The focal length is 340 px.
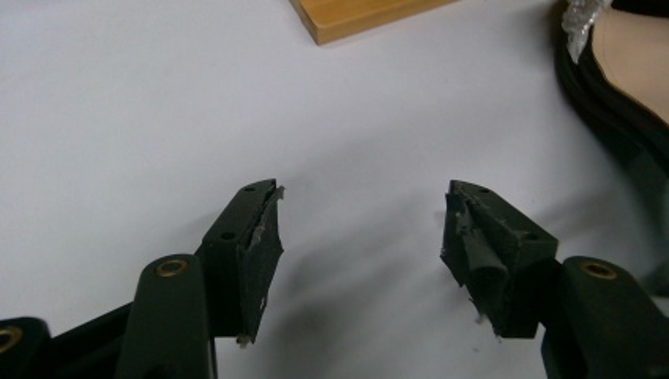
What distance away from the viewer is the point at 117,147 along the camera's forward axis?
0.142m

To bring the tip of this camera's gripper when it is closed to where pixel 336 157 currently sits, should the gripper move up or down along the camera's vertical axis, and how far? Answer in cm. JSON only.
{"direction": "up", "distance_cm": 2.1}

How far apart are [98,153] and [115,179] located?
0.050 feet

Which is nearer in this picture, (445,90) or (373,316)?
(373,316)

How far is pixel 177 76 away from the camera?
15.8cm

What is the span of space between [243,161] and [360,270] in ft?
0.213

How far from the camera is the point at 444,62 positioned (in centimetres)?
16.9

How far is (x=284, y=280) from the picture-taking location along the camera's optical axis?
12.4cm

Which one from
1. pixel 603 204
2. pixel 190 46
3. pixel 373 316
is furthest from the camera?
pixel 190 46

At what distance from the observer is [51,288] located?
0.119m

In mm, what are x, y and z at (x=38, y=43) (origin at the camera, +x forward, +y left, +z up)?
(163, 142, 70)

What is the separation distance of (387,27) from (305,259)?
0.412 feet

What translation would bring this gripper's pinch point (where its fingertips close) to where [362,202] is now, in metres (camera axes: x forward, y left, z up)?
(0.024, -0.001, 0.002)

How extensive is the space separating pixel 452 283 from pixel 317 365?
0.182 feet

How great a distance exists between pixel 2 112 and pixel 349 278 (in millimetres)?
163

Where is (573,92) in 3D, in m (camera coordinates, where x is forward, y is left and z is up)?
(0.163, -0.114, 0.047)

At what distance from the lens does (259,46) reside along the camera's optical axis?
0.551ft

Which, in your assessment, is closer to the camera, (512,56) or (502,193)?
(502,193)

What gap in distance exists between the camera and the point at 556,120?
157mm

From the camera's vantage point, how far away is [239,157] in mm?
143

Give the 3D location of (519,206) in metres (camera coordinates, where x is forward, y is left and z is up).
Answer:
(0.139, -0.076, -0.007)

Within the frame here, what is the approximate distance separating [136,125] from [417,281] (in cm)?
13.3

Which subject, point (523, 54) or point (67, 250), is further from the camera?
point (523, 54)

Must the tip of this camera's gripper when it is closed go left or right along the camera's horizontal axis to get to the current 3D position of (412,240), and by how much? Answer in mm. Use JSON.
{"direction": "right", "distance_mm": 20}

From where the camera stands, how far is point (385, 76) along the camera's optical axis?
164mm

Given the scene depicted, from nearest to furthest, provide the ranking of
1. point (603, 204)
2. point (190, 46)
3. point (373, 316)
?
point (373, 316)
point (603, 204)
point (190, 46)

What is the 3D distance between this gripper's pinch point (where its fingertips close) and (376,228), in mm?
22
